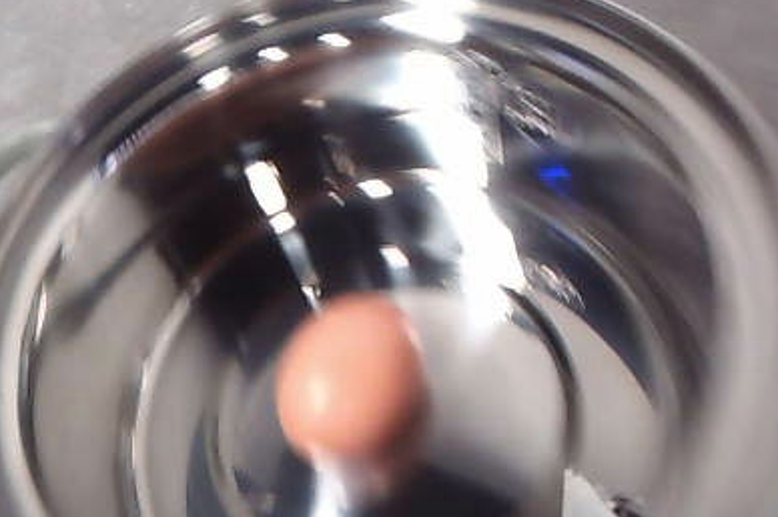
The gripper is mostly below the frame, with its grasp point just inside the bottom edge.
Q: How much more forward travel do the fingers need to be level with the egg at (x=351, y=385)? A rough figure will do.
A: 14 centimetres
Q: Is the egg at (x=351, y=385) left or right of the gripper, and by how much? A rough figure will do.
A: 3 centimetres to the right
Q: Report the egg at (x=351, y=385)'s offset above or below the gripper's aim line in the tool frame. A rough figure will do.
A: 4 centimetres down
